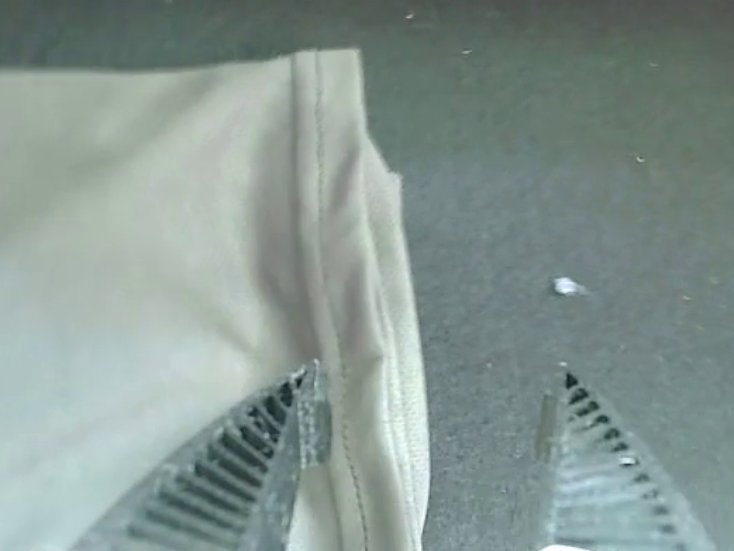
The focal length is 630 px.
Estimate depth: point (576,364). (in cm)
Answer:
approximately 20.8 cm
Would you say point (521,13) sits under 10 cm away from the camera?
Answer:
no
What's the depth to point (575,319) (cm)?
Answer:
approximately 21.0 cm
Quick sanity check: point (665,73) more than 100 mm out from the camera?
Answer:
yes
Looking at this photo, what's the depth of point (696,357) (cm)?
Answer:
approximately 22.2 cm
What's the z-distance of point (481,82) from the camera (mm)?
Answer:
approximately 210 mm
